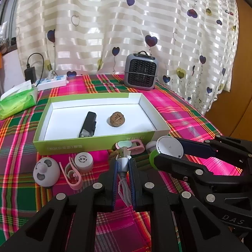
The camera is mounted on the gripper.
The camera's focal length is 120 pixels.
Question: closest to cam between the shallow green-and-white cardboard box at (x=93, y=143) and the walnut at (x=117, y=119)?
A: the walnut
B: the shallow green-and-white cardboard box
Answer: B

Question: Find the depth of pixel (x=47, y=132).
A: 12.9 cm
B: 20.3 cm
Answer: B

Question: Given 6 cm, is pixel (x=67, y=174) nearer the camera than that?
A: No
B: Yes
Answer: A

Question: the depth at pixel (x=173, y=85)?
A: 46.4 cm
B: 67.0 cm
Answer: B

